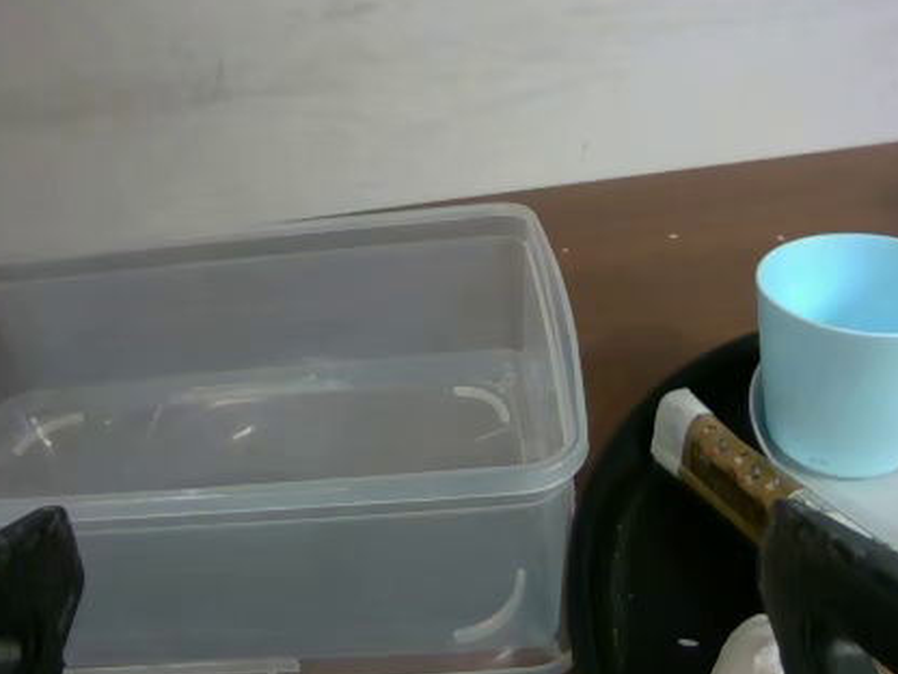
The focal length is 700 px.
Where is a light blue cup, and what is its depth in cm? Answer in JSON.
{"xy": [871, 301], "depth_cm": 30.1}
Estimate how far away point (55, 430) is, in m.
0.40
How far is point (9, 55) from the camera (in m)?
0.55
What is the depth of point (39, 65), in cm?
55.8
